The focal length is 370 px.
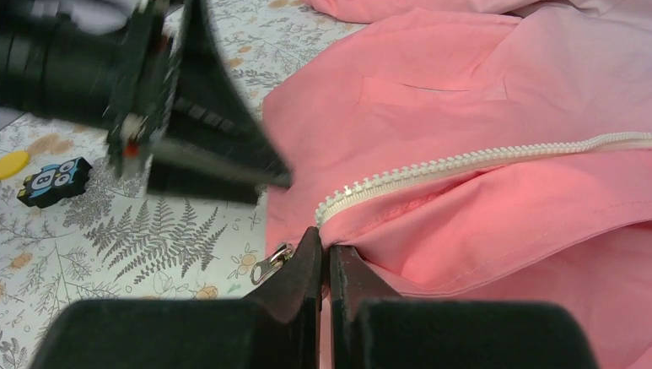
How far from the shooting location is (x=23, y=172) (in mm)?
470

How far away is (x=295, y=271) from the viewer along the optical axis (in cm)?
9.7

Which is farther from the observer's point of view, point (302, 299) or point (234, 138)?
point (234, 138)

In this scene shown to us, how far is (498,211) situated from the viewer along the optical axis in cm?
12.9

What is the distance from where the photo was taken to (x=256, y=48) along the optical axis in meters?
0.574

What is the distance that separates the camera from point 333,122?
0.377m

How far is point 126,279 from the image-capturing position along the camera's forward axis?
32.4 centimetres

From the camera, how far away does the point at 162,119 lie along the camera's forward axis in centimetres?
17.7

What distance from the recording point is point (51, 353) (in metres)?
0.032

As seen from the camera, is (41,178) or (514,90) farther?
(41,178)

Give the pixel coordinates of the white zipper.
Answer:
(474,159)

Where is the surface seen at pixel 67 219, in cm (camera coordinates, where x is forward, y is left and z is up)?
(39.2, 28.1, -3.8)

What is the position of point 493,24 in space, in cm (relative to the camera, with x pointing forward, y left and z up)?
(41.7, -19.2, 18.4)

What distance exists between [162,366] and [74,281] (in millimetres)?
381

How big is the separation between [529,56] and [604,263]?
26.9 centimetres

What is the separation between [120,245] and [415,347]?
0.385 m

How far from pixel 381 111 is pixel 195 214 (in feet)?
0.713
